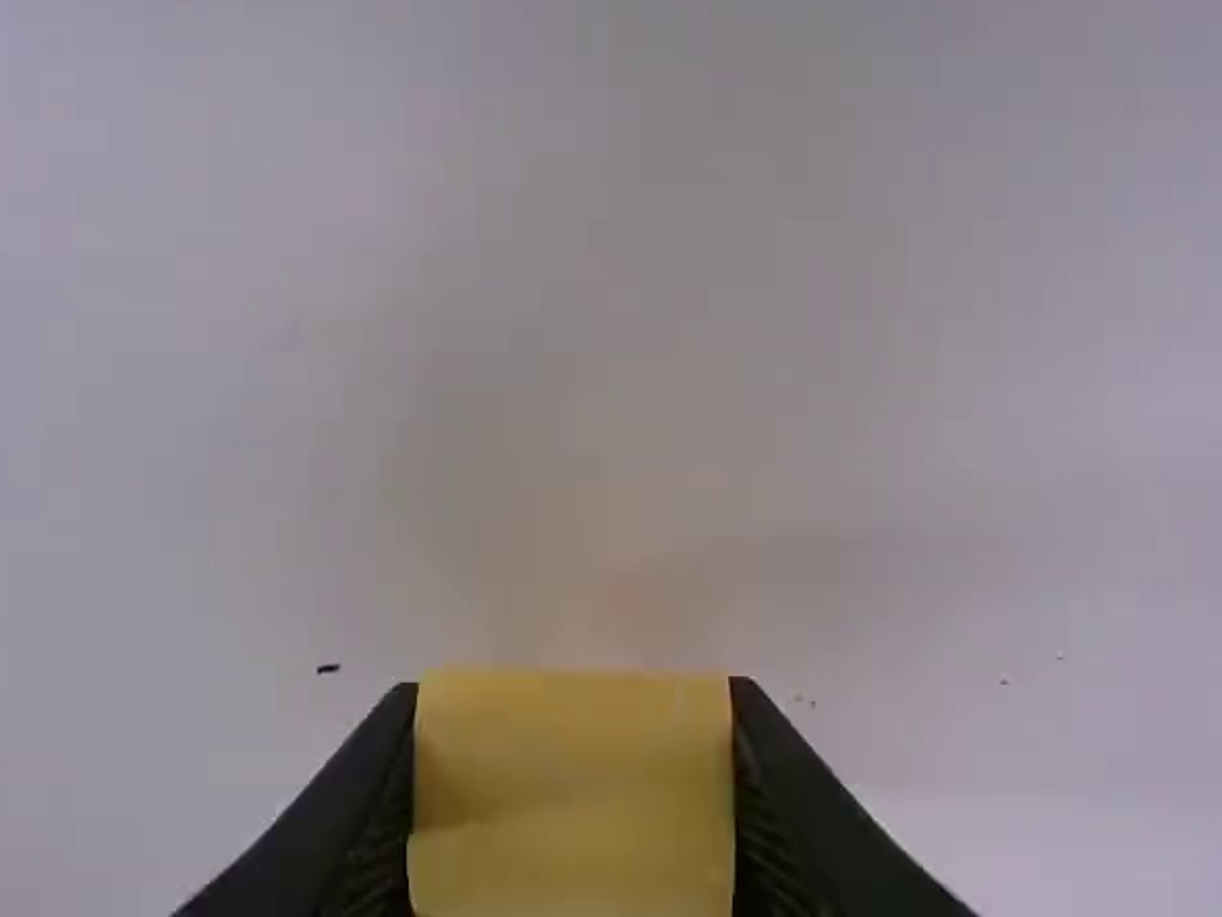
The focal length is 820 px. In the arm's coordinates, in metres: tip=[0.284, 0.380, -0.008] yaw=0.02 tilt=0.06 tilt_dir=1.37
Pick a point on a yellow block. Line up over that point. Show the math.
Yellow block: pixel (571, 793)
Where the gripper would land: (583, 727)
Error right in the picture ≈ -0.001 m
Error up in the picture ≈ 0.005 m (as if seen from straight overhead; perspective puts the point's pixel below the landing spot)
Picture right, in the arm's axes = (cos(yaw), sin(yaw)) = (cos(0.02), sin(0.02)) = (1.000, 0.020)
Picture up, in the arm's axes = (-sin(yaw), cos(yaw)) = (-0.020, 1.000)
Move = error right * picture right + error up * picture up = -0.001 * (1.000, 0.020) + 0.005 * (-0.020, 1.000) = (-0.001, 0.005) m
Target = tip + move = (0.284, 0.380) + (-0.001, 0.005) = (0.283, 0.385) m
Length of the move = sqrt((-0.001)^2 + 0.005^2) = 0.005 m
Lined up to begin with (within 0.02 m)? 0.005 < 0.02, so yes
